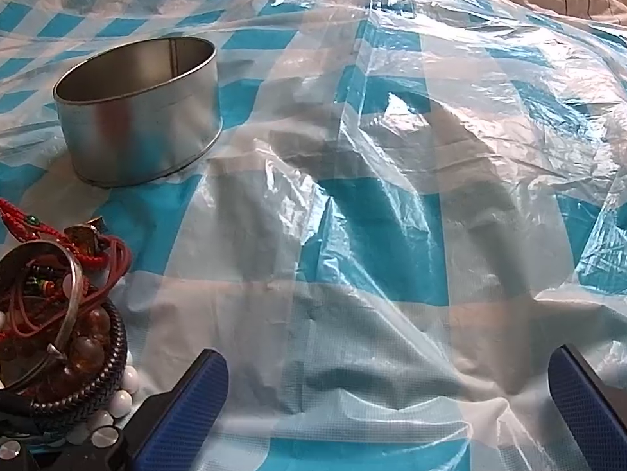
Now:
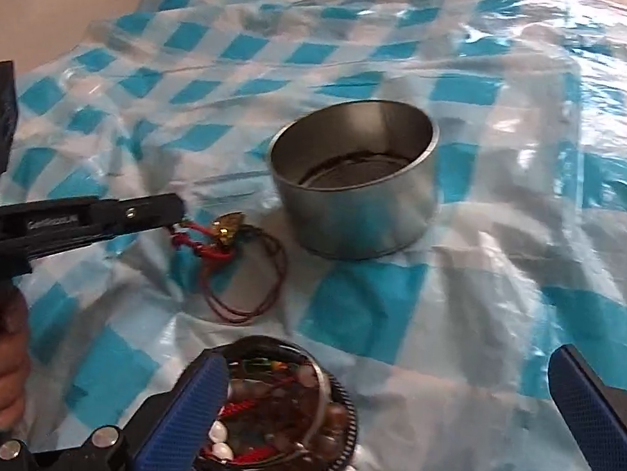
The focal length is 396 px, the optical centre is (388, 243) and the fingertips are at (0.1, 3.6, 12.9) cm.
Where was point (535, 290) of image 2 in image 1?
[312, 183]
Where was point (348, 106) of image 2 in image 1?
[138, 45]
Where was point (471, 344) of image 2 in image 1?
[244, 241]
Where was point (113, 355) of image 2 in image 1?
out of view
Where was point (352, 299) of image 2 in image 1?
[126, 220]
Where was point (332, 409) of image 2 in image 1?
[89, 311]
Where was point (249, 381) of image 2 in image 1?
[21, 307]
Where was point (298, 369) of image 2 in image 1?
[62, 283]
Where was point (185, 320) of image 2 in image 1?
out of view
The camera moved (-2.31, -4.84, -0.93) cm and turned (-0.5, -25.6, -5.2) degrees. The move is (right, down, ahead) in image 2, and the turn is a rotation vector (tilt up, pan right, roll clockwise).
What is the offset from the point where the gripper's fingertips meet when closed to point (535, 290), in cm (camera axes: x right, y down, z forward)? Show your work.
Match in image 1: (312, 183)
Lens distortion: small
Without the rotation = (312, 183) rotated by (0.5, 25.6, 5.2) degrees = (498, 180)
Disparity in y = 180 - 290 = -110 px
Pixels from centre = 180 - 243 = -63 px
Depth = (focal length * move down - pixels from centre * move ahead) / disparity = (396 * (-4.84) - (-63) * (-0.93)) / (-110) = (-1916.64 - 58.59) / (-110) = -1975.23 / (-110) = 18.0 cm
Right of the camera ≈ 7.0 cm
Down from the camera ≈ 2.3 cm
Offset = (right, down, depth) - fingertips = (7.0, 2.3, 18.0) - (0.1, 3.6, 12.9) = (6.9, -1.3, 5.1) cm
Between the fingers? no
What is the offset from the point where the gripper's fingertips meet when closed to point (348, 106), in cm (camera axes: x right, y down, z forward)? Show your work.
Match in image 1: (138, 45)
Lens distortion: too large to triangulate
Depth ≈ 25.4 cm
Right of the camera ≈ -2.7 cm
Down from the camera ≈ -9.2 cm
Offset = (right, down, depth) - fingertips = (-2.7, -9.2, 25.4) - (0.1, 3.6, 12.9) = (-2.8, -12.8, 12.5) cm
Between the fingers? no
